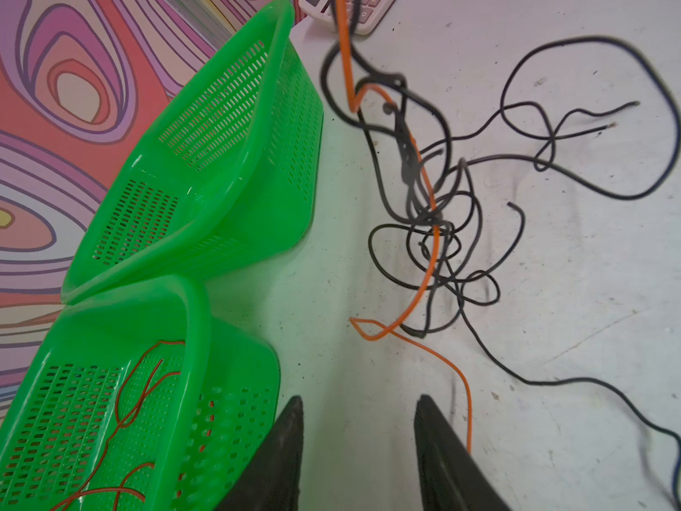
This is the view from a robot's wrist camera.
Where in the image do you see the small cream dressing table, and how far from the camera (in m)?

This image doesn't seem to have a small cream dressing table in it.

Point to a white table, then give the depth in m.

column 611, row 310, 0.130 m

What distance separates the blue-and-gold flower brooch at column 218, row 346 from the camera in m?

I can't tell, because I don't see any blue-and-gold flower brooch.

